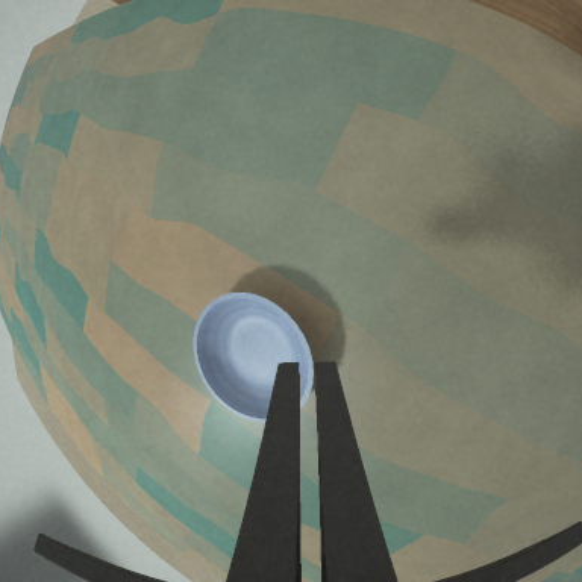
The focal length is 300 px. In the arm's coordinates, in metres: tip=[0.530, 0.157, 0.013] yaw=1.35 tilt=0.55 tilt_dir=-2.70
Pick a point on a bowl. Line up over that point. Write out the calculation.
Bowl: pixel (249, 352)
Going straight down, the gripper lands at: (350, 320)
Gap right in the picture ≈ -0.066 m
Gap up in the picture ≈ -0.025 m
Picture right, in the arm's axes = (cos(yaw), sin(yaw)) = (cos(1.35), sin(1.35)) = (0.219, 0.976)
Picture up, in the arm's axes = (-sin(yaw), cos(yaw)) = (-0.976, 0.219)
Move = gap right × picture right + gap up × picture up = -0.066 × (0.219, 0.976) + (-0.025) × (-0.976, 0.219) = (0.010, -0.070) m
Goal = tip + move = (0.530, 0.157) + (0.010, -0.070) = (0.540, 0.087) m
Length of the move = √(0.010² + (-0.070)²) = 0.071 m
Lined up already (within 0.02 m)? 0.071 ≥ 0.02, so no
